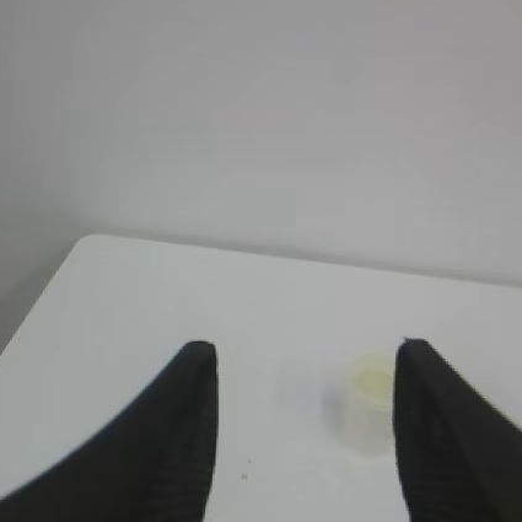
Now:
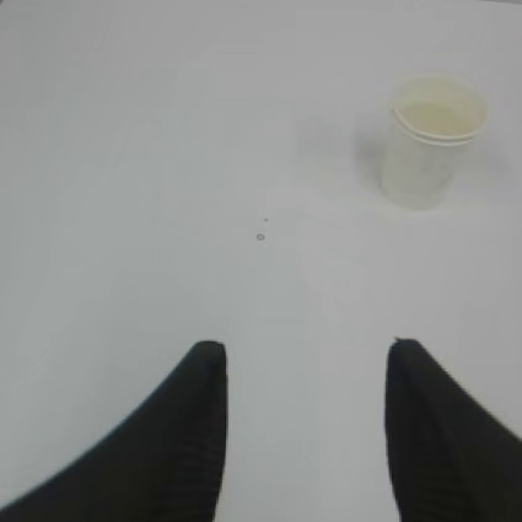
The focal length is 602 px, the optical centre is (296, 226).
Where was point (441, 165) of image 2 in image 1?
[385, 423]
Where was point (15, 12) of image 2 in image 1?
[68, 278]
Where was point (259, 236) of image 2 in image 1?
[244, 476]
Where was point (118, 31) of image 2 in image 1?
[146, 295]
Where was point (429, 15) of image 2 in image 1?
[386, 286]
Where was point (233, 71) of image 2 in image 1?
[232, 331]
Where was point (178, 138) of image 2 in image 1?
hidden
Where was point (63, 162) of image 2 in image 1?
[95, 407]
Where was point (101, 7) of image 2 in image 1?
[134, 275]
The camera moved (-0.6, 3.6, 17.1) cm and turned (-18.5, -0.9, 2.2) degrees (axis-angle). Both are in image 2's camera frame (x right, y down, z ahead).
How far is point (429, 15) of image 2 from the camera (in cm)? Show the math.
In image 1: (386, 286)
Lens distortion: small
Corrected for the turn = (386, 286) rotated by (18.5, 0.9, -2.2) degrees = (396, 85)
Disparity in y = 85 − 15 = 70 px
Pixels from centre = 85 − 226 = -141 px
Depth = (focal length × move down − pixels from centre × move ahead) / disparity = (602 × 3.6 − (-141) × 17.1) / 70 = (2167.2 − (-2411.1)) / 70 = 4578.3 / 70 = 65.4 cm
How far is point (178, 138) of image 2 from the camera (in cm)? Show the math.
In image 1: hidden, so can't triangulate
Depth ≈ 51.1 cm
